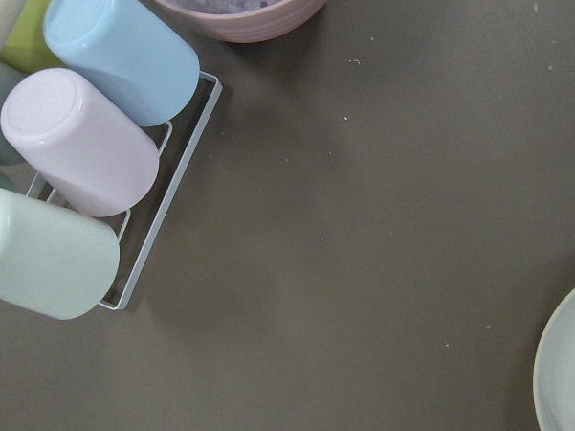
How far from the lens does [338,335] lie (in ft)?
1.221

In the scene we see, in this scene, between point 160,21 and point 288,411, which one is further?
point 288,411

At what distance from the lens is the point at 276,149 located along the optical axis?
1.343 feet

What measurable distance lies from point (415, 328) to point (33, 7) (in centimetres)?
36.8

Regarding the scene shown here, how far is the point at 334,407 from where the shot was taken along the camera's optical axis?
1.190ft

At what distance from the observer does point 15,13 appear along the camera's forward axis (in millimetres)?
279

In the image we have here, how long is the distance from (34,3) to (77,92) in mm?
91

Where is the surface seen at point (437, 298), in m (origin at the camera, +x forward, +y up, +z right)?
(0.366, -0.069, 0.124)

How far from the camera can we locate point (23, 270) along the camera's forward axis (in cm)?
26.9

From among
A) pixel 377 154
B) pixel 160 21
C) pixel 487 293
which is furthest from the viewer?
pixel 377 154

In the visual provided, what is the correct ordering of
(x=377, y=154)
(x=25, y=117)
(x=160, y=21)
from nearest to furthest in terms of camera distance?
(x=25, y=117) < (x=160, y=21) < (x=377, y=154)

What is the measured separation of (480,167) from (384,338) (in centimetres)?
16.7

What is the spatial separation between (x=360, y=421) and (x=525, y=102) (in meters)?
0.304

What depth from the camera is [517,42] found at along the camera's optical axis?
1.291 ft

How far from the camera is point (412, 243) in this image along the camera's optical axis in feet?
1.235

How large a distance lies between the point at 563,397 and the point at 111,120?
1.264 feet

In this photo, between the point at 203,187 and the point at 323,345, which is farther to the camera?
the point at 203,187

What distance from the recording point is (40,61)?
12.78 inches

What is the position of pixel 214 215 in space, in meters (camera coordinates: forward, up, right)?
(0.407, 0.000, -0.066)

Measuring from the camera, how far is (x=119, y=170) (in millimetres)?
303

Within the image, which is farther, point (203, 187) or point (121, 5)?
point (203, 187)

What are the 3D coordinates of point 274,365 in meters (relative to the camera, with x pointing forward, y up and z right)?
(0.376, -0.127, -0.011)

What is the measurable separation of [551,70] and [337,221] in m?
0.229
